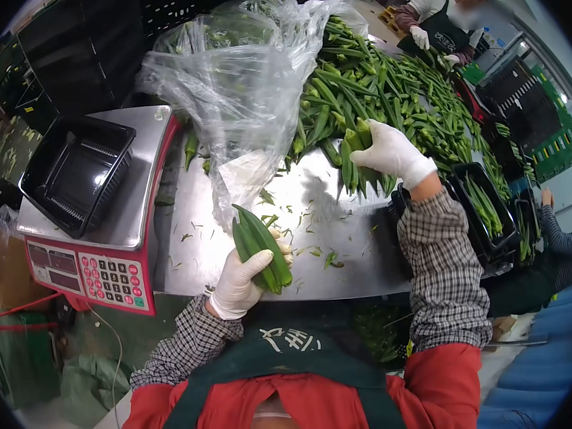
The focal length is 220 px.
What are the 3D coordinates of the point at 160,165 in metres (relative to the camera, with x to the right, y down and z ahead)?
(-0.181, -0.071, 0.274)

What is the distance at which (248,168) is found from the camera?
13.76 inches

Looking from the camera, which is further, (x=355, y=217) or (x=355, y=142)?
(x=355, y=217)

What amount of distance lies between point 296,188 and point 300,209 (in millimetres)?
42

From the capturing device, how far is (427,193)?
0.229m

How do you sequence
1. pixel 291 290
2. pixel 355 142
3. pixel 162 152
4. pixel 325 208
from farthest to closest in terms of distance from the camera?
pixel 325 208 → pixel 291 290 → pixel 355 142 → pixel 162 152

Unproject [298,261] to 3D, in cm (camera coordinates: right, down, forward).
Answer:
(2.0, 7.7, 35.6)

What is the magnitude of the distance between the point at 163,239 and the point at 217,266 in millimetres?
101

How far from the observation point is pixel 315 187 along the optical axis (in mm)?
403

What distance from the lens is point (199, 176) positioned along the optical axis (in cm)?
36.2

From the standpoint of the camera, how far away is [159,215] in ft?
1.076

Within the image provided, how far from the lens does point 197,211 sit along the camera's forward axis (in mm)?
342

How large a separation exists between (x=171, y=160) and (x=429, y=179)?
40.3 cm

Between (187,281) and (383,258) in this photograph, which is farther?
(383,258)

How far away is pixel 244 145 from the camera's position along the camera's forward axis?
347 mm

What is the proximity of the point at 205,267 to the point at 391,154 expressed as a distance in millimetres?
313

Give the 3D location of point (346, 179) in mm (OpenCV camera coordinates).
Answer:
(117, -67, 406)

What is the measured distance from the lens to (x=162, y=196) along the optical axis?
0.330 metres

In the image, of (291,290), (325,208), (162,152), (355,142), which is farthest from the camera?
(325,208)

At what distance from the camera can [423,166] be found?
226 mm

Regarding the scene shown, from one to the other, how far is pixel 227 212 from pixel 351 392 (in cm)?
28.5

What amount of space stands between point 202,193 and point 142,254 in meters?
0.157

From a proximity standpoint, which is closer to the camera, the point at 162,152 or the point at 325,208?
the point at 162,152
